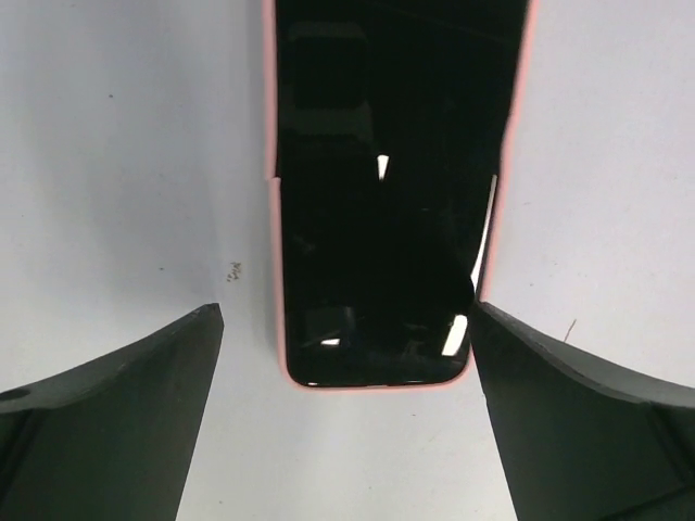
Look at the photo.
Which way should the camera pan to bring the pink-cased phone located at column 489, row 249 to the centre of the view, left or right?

Right.

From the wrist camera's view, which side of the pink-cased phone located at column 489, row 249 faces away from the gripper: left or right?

Right.

